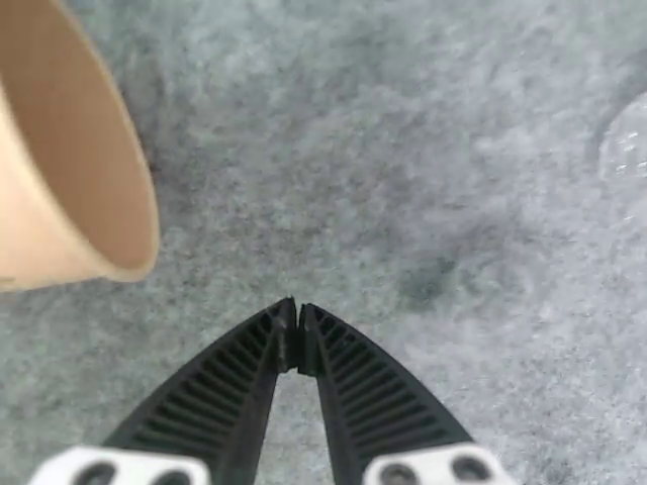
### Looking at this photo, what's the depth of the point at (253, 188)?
Approximately 16.2 centimetres

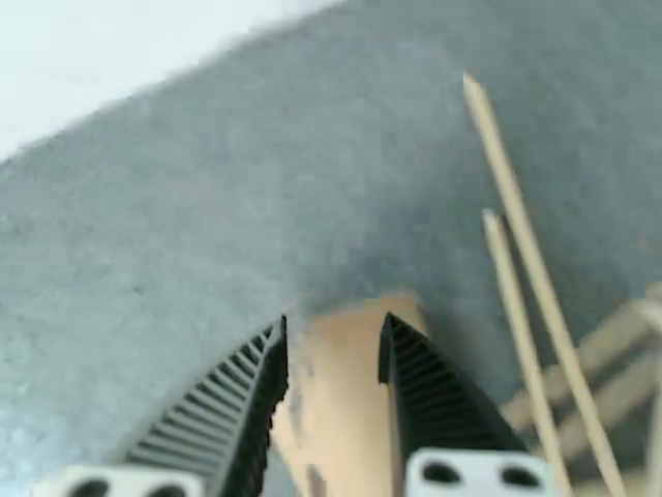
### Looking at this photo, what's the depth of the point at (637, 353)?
Approximately 16.3 centimetres

